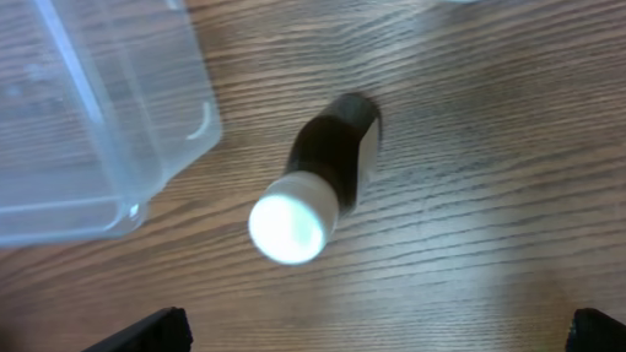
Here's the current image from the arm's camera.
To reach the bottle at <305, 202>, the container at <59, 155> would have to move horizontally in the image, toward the right.
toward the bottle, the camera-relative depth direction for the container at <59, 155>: closer
